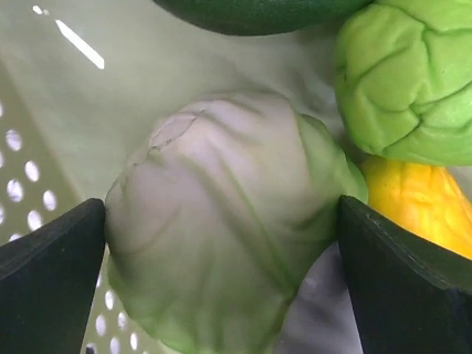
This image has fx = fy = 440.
- Left or right of the gripper: the yellow fruit seen at (421, 198)?
- In this image, the yellow fruit seen at (421, 198) sits on the gripper's right.
- Is the fingertip distance to the basket seen at (31, 64) shorter than 2 inches? Answer yes or no.
- no
